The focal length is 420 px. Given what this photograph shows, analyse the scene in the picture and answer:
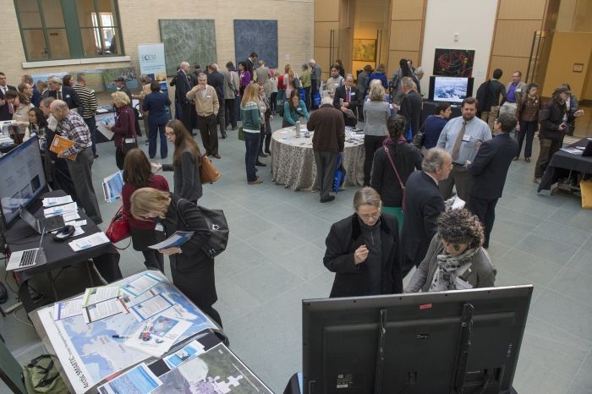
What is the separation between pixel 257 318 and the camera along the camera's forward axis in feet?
11.9

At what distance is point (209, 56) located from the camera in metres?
12.0

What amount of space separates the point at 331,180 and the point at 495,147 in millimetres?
2432

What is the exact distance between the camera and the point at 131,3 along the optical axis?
408 inches

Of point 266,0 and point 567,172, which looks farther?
point 266,0

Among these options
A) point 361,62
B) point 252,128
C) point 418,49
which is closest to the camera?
point 252,128

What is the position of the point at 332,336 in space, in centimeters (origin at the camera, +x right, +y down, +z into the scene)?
(13, 50, 148)

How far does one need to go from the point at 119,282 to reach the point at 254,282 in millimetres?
1506

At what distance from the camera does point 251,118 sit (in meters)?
6.33

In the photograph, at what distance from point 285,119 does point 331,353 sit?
6310 mm

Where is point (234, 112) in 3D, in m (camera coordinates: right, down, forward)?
(-1.51, -2.10, 10.24)

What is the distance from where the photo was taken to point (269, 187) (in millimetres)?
6727

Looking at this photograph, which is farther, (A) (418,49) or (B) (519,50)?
(A) (418,49)

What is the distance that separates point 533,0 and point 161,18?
29.5 ft

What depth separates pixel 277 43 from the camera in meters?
13.6

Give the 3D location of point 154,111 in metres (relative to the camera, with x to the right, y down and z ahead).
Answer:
(-2.62, -1.59, 7.69)

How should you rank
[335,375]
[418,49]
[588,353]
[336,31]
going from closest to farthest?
[335,375]
[588,353]
[418,49]
[336,31]

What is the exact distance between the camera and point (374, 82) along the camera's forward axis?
5996mm

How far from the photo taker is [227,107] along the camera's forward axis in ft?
33.9

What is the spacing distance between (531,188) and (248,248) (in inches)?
185

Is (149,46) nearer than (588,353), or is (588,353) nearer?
(588,353)

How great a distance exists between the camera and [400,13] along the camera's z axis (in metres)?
11.5

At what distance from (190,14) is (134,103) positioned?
3283 millimetres
